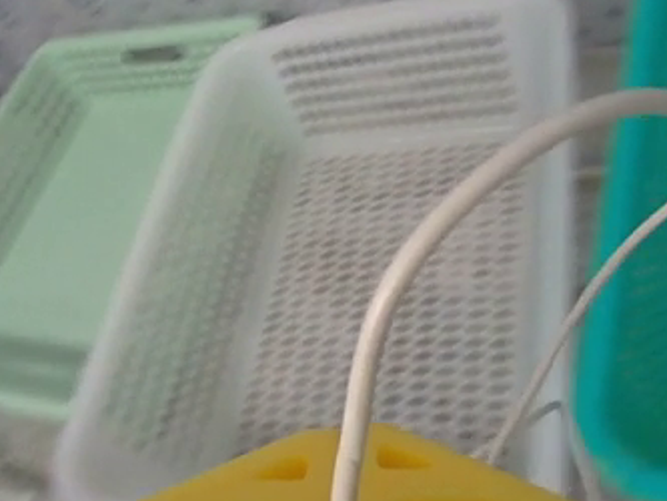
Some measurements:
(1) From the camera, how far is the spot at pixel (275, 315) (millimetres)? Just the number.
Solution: 550
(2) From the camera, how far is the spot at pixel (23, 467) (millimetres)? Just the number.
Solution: 570
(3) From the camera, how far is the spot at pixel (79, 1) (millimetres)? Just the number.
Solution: 719
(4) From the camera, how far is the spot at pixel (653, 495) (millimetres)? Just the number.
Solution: 309
